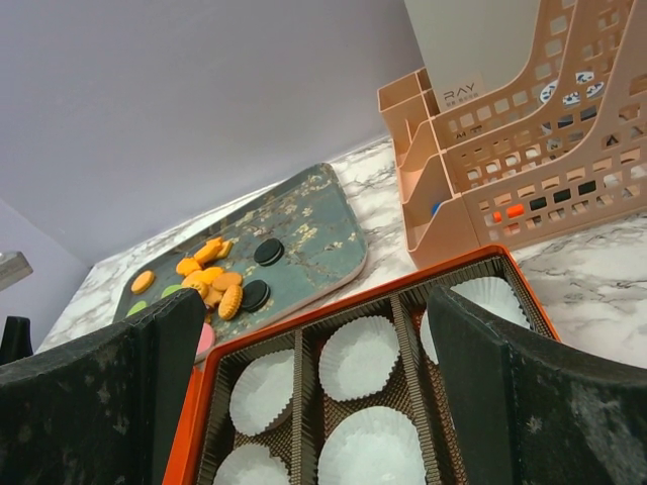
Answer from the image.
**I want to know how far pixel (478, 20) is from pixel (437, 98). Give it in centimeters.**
About 9.7 cm

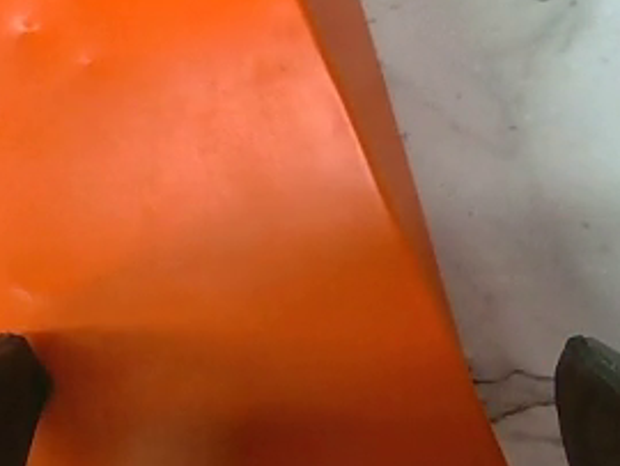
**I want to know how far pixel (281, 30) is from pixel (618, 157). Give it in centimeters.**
About 8.7 cm

